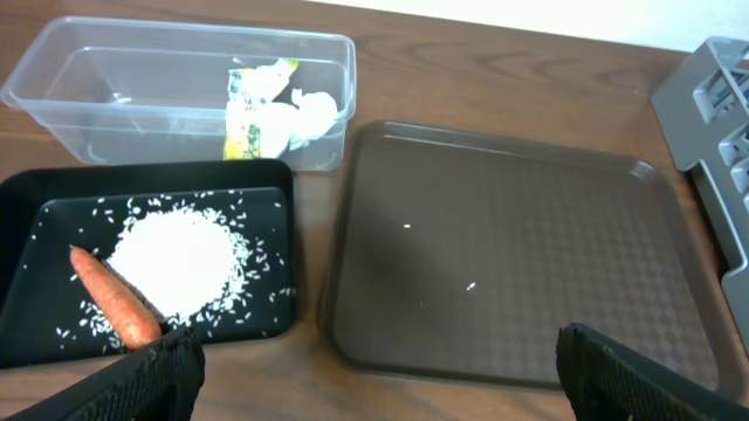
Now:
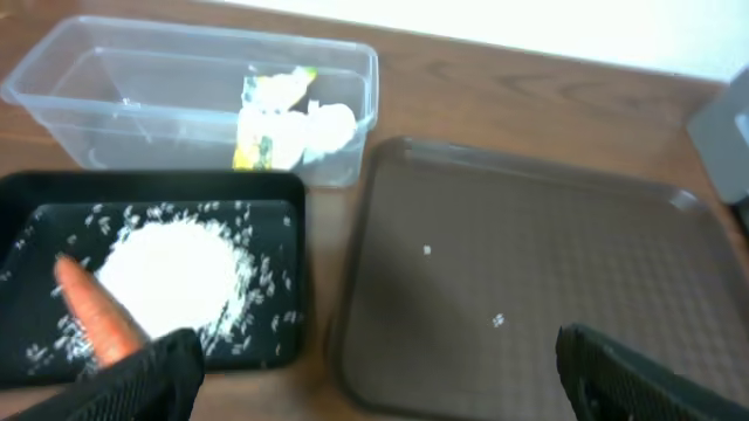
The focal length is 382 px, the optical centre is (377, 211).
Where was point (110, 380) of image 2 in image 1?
on the gripper
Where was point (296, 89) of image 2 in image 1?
[279, 81]
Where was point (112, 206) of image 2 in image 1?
[115, 199]
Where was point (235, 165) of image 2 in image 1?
[226, 155]
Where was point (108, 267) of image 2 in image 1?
[118, 253]
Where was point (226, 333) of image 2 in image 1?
[229, 307]
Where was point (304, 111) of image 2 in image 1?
[288, 101]
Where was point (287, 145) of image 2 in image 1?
[273, 134]
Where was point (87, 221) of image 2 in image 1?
[93, 214]
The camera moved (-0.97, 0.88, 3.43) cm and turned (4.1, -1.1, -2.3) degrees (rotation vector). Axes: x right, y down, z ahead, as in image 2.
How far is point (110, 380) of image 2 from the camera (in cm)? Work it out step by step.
Match in image 1: it moves with the camera, so can't triangulate
Depth by eye ≈ 6.8 cm
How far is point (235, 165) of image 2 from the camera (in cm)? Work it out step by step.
Match in image 1: (226, 155)
Lens distortion: small
Without the rotation = (226, 155) rotated by (-4.1, 1.1, 2.3) degrees = (237, 177)
Disparity in y = 177 - 165 = 12 px
Pixels from centre = 177 - 211 = -34 px
Depth = (focal length * move down - pixels from centre * move ahead) / disparity = (382 * 0.88 - (-34) * 3.43) / 12 = (336.16 - (-116.62)) / 12 = 452.78 / 12 = 37.7 cm
